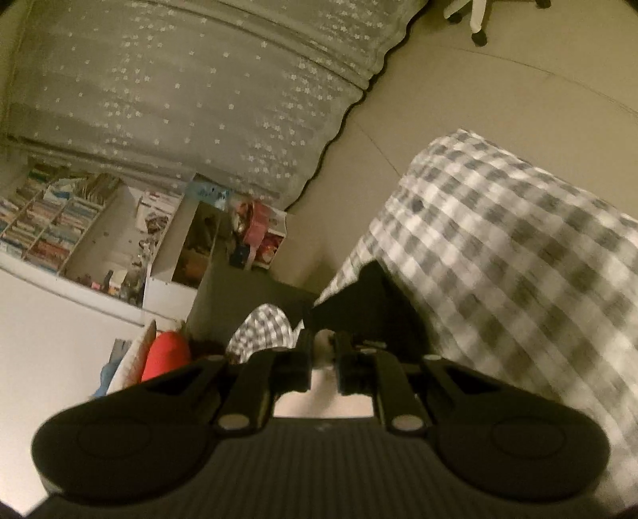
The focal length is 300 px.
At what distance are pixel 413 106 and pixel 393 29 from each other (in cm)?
63.2

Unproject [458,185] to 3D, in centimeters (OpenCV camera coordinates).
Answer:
(12.7, -7.4, 24.5)

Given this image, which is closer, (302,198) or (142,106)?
(142,106)

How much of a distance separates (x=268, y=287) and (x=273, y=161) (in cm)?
116.1

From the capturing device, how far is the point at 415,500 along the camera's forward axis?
3.4cm

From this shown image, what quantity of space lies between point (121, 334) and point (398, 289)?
58.35 inches

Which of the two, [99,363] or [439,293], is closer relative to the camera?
[439,293]

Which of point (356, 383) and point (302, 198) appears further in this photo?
point (302, 198)

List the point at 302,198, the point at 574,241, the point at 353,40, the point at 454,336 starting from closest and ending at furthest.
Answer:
1. the point at 574,241
2. the point at 454,336
3. the point at 353,40
4. the point at 302,198

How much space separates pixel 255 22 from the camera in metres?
1.12

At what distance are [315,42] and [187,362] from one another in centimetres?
156.3

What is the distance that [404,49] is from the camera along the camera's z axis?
1.28 m

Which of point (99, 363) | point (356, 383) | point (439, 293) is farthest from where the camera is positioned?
point (99, 363)

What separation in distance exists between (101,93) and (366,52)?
5.252ft

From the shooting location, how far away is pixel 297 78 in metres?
1.41

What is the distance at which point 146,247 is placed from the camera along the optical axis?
63.16 inches

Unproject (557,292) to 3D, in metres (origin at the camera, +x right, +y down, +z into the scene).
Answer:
(0.146, 0.017, 0.139)

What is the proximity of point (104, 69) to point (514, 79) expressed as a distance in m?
2.03

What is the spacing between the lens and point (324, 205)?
5.231 ft

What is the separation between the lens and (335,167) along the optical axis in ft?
5.26

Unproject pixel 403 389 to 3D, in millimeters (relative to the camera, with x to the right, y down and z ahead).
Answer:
(21, 32, 69)

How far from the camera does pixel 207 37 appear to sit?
1163 mm

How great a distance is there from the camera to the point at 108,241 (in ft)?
5.14
